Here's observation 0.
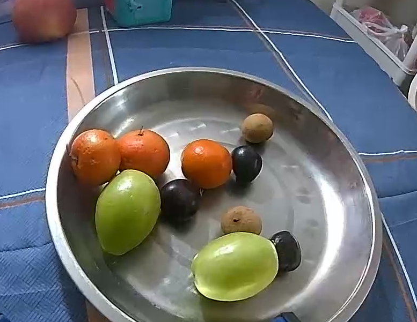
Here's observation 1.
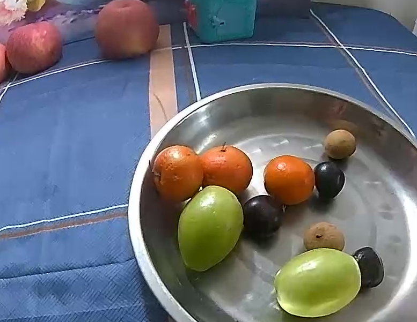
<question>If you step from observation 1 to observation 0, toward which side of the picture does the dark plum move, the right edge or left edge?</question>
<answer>left edge</answer>
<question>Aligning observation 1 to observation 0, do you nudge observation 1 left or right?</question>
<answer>left</answer>
